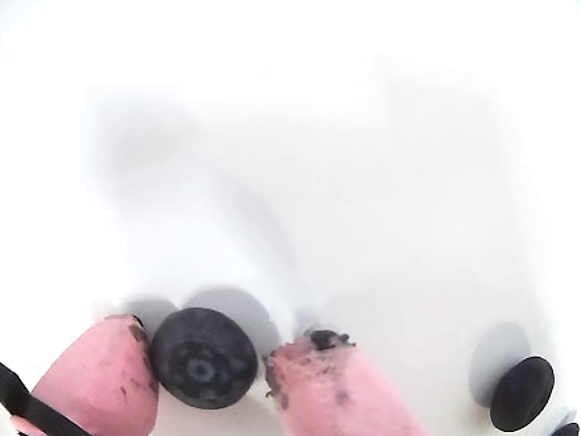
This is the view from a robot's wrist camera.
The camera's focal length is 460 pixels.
Okay, the blueberries seen at [202, 357] versus the point at [466, 328]: which one's closer to the camera?
Answer:
The blueberries seen at [202, 357]
Estimate the distance between the camera and the point at [396, 239]. Roughly is fine. Write numbers in words.
Answer:
One hundred thirty-one millimetres
The point at [263, 319] is how far from the camera? Roughly is fine. Write numbers in words.
Answer:
One hundred twenty-four millimetres
distance camera the point at [542, 241]
Roughly is fine. Write numbers in words.
Answer:
One hundred thirty-nine millimetres
For this image, determine the depth of the point at [483, 204]. Roughly is fine. Write numbers in words.
Answer:
One hundred thirty-five millimetres
Say the depth of the point at [369, 219]. Roughly is fine. Write numbers in words.
Answer:
One hundred twenty-nine millimetres
In this picture, how far from the camera is the point at [392, 210]? Roughly is fine. Write numbers in words.
Answer:
One hundred thirty millimetres
